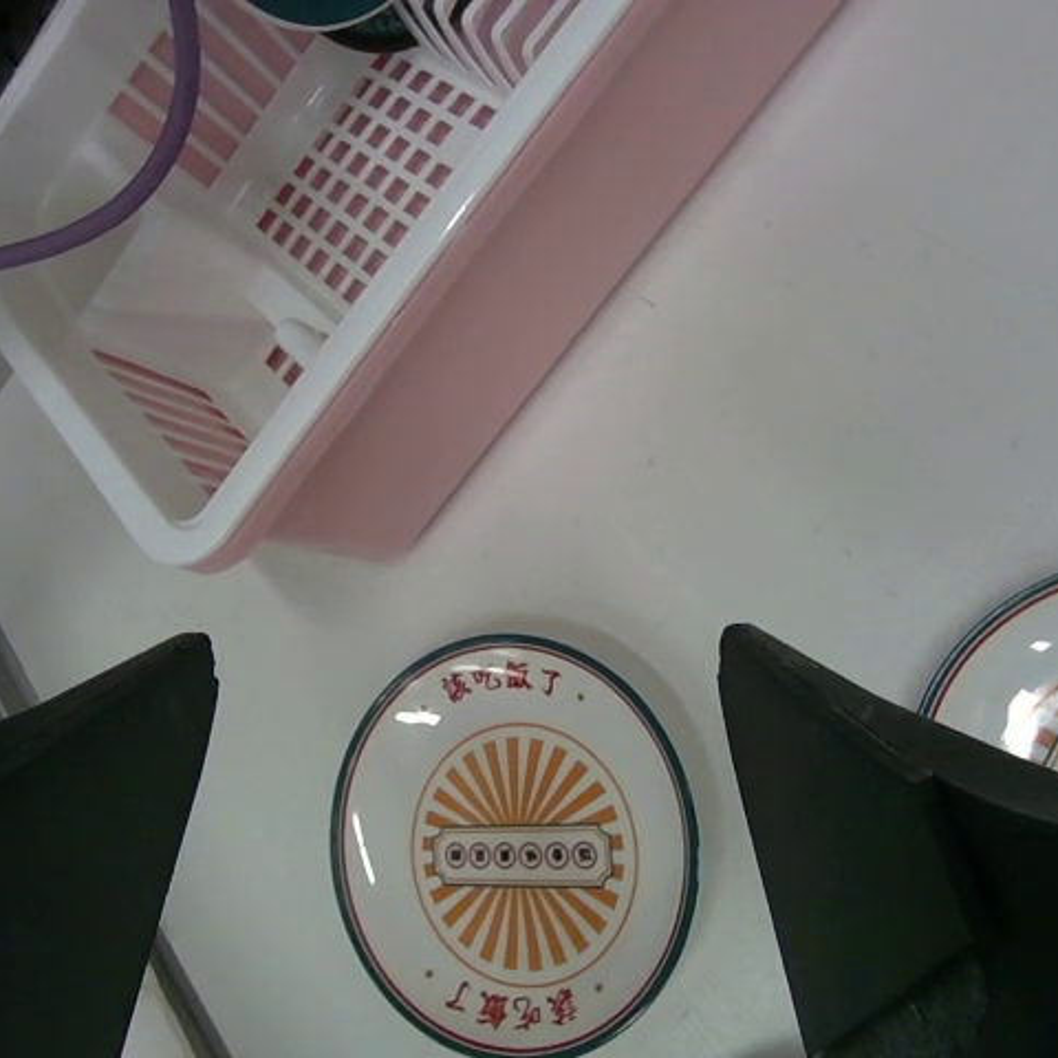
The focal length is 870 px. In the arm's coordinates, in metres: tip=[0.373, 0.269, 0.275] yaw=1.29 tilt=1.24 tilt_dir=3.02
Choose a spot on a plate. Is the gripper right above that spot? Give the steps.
Plate: at (514, 832)
Where the gripper would land: (742, 749)
Gap right in the picture ≈ -0.103 m
Gap up in the picture ≈ -0.031 m
Picture right, in the arm's axes = (cos(yaw), sin(yaw)) = (cos(1.29), sin(1.29)) = (0.277, 0.961)
Picture up, in the arm's axes = (-sin(yaw), cos(yaw)) = (-0.961, 0.277)
Move = gap right × picture right + gap up × picture up = -0.103 × (0.277, 0.961) + (-0.031) × (-0.961, 0.277) = (0.001, -0.108) m
Target = tip + move = (0.373, 0.269) + (0.001, -0.108) = (0.374, 0.161) m
Length of the move = √(0.001² + (-0.108)²) = 0.108 m
Lined up (within 0.02 m)? 0.108 ≥ 0.02, so no
